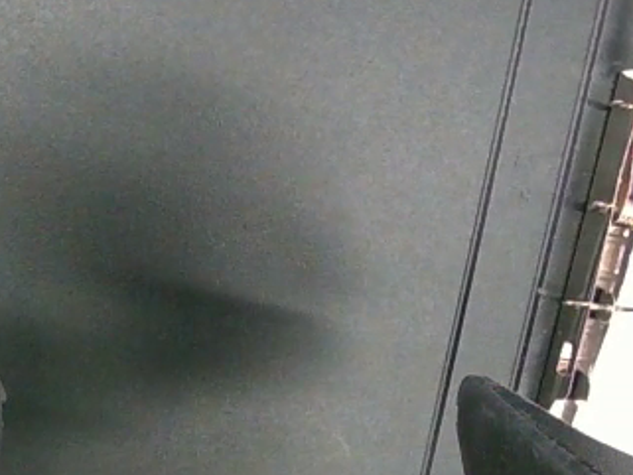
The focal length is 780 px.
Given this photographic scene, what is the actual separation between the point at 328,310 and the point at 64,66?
0.08 m

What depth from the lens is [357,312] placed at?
7.18 inches

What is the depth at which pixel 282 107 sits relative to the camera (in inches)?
6.67

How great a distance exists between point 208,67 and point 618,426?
0.461 feet

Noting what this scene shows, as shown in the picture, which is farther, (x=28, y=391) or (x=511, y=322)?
(x=511, y=322)

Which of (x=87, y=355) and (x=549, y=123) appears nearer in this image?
(x=87, y=355)

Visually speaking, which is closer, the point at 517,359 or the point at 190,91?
the point at 190,91

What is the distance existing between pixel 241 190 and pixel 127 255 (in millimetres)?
29

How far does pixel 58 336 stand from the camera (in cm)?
16.3

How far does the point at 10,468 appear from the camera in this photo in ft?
0.54

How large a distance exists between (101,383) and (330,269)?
0.190ft

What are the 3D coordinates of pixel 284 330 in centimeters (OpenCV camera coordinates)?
(-0.7, 2.2, 17.8)

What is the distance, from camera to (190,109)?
16.4 centimetres

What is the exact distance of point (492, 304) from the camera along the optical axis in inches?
7.56

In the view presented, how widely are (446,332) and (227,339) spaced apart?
5.4 cm

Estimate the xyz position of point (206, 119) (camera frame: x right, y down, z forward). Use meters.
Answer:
(-0.024, -0.025, 0.165)

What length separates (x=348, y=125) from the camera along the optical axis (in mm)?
174

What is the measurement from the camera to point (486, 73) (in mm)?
182

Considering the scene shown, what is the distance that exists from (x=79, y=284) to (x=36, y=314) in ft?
0.04

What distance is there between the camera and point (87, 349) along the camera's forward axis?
166 millimetres

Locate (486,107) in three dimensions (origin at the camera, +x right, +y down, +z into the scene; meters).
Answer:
(0.039, -0.030, 0.183)
